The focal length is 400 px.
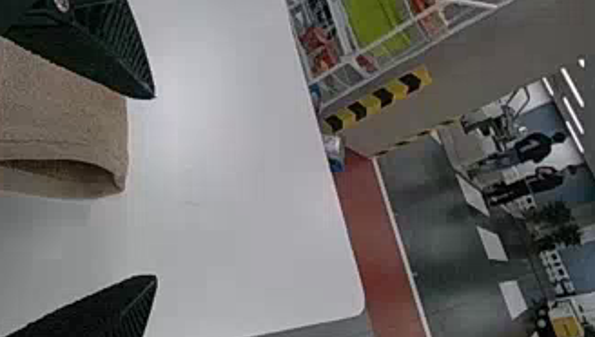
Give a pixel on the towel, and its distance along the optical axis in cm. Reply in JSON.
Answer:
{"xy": [51, 100], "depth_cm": 31.3}

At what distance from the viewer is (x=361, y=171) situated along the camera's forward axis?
3261mm

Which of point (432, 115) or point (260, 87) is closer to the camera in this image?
point (260, 87)

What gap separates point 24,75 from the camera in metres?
0.309

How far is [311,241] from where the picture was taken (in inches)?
21.59

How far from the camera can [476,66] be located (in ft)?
7.986

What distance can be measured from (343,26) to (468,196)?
210.02 inches

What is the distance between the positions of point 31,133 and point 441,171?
607.1 centimetres

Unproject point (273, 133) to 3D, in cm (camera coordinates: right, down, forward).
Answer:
(-3.6, -5.1, 58.5)

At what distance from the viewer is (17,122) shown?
282mm

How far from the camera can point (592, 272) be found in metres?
10.147

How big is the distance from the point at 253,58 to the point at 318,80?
55.86 inches

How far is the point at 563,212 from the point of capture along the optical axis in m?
10.907

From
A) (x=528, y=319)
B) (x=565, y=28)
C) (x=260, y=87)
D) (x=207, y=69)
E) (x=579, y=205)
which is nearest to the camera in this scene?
(x=207, y=69)

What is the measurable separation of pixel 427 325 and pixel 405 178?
5.315ft

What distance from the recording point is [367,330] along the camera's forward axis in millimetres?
2273

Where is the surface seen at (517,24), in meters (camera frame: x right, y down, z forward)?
(1.207, -0.789, 2.145)

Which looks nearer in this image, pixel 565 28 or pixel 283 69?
pixel 283 69
